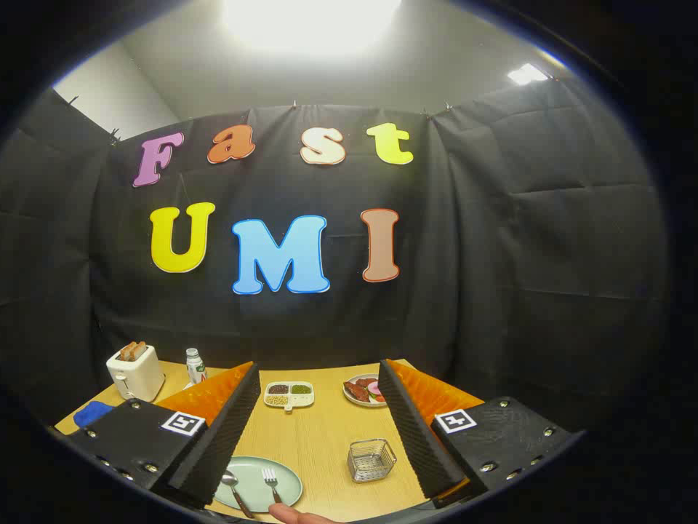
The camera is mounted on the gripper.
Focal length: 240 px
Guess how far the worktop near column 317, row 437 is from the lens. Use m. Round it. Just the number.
0.43
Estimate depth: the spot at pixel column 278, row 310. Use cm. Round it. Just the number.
82
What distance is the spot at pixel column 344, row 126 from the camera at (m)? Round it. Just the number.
0.91
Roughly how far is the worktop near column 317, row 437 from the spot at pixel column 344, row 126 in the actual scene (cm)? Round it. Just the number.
129
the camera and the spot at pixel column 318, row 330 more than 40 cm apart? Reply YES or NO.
YES
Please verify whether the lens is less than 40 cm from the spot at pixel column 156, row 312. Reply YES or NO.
NO
